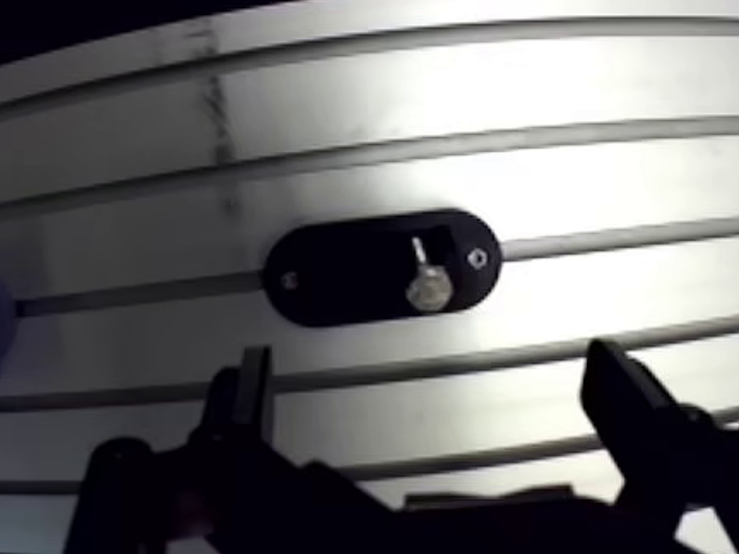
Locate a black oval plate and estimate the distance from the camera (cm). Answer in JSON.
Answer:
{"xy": [349, 276], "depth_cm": 27.6}

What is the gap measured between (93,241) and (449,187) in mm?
167

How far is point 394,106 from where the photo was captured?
0.283 m

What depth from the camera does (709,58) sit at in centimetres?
27.9

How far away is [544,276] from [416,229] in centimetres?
6.5

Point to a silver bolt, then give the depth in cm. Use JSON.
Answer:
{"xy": [423, 288], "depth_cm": 24.2}

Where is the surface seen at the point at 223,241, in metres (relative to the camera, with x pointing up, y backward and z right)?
(0.016, -0.292, -0.066)

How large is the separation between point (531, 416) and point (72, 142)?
10.04 inches

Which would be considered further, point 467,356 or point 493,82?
point 467,356

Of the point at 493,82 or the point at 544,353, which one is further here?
the point at 544,353

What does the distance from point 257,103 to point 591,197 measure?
15.7 cm

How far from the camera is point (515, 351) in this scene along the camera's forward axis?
1.002 ft

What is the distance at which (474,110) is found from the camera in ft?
0.929

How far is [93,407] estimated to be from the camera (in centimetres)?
30.6

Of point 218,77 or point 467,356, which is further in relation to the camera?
point 467,356

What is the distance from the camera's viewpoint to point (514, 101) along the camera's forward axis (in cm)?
28.3

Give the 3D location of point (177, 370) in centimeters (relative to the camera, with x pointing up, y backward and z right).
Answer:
(-4.4, -30.1, -9.1)

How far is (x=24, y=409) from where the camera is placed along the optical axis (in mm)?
308

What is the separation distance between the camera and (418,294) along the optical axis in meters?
0.242
